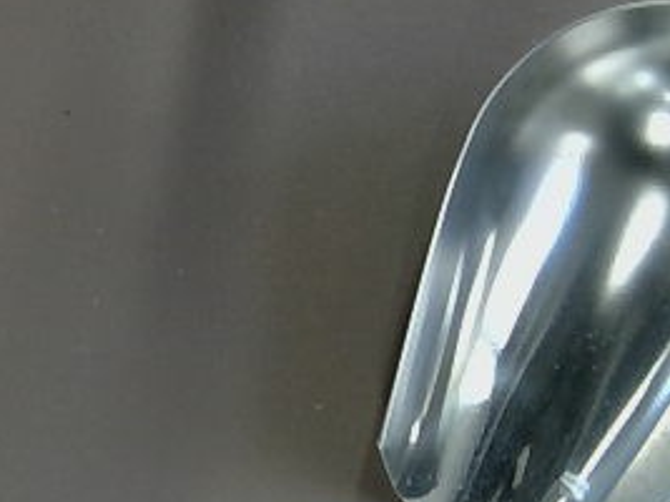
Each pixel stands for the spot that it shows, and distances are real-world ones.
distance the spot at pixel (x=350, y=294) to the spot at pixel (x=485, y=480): 6.2 cm
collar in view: no
